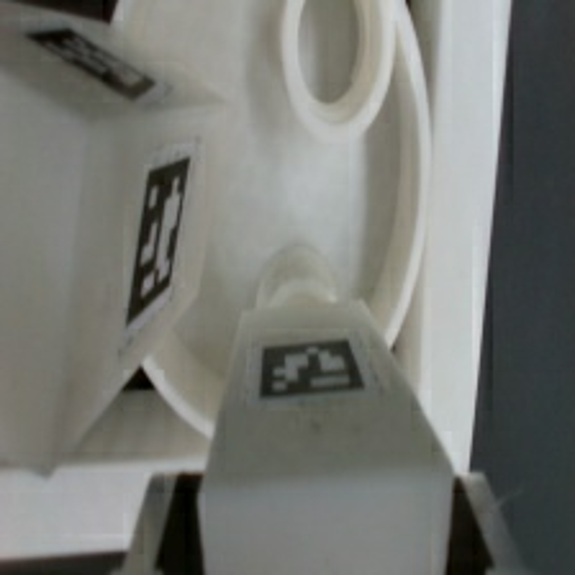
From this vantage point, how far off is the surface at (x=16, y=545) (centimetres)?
14.1 cm.
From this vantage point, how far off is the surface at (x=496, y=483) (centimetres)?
17.8 cm.
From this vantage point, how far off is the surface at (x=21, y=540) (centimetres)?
14.1 cm.
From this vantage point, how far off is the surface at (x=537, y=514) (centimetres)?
18.2 cm.
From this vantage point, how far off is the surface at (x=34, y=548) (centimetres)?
14.1 cm.
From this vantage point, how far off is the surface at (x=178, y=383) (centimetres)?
13.5 cm.
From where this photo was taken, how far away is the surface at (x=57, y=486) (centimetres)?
13.7 cm.
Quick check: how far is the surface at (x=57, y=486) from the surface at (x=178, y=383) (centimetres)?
4.6 cm.
